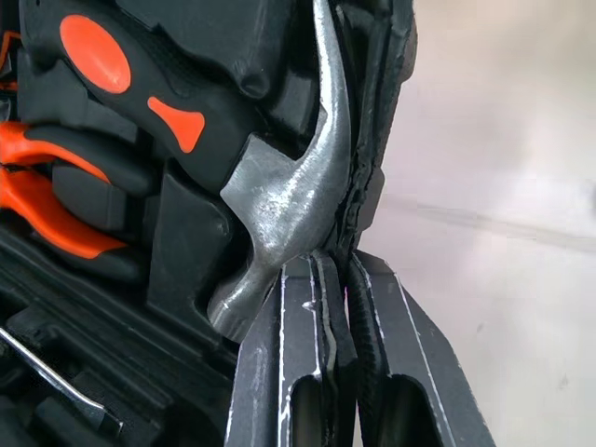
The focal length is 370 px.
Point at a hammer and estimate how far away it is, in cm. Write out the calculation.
Pixel: (288, 195)
Opposite edges: (244, 153), (341, 200)
Size in the image = √((341 − 244)² + (200 − 153)²) = 108 px
True size ≈ 2.9 cm
Depth = focal length × true size ÷ size in the image = 370 × 2.9 ÷ 108 = 9.9 cm
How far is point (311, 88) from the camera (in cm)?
9.3
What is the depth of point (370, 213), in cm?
10.0
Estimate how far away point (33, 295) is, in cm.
13.2
